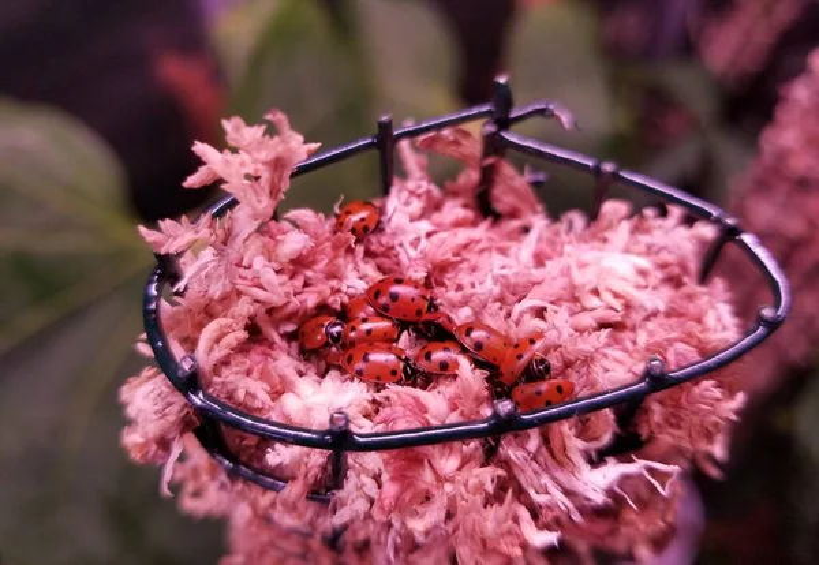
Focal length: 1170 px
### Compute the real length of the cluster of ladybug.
About 2.6 centimetres.

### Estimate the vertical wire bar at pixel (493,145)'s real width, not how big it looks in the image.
About 0.2 centimetres.

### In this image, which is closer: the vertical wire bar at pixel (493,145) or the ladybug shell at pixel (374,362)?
The ladybug shell.

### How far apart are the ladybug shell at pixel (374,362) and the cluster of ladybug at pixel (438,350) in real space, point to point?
About 0.6 centimetres.

